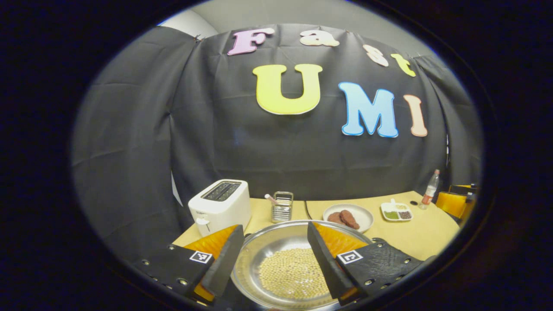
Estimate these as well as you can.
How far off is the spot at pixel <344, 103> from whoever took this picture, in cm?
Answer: 57.7 centimetres
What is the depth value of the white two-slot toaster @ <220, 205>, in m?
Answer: 0.308 metres
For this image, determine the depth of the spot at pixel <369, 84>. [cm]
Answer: 54.1 centimetres
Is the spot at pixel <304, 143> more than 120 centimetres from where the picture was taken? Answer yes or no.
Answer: no
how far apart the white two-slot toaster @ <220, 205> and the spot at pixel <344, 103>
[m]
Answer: 0.706 metres
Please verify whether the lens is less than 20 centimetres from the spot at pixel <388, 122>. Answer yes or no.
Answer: no
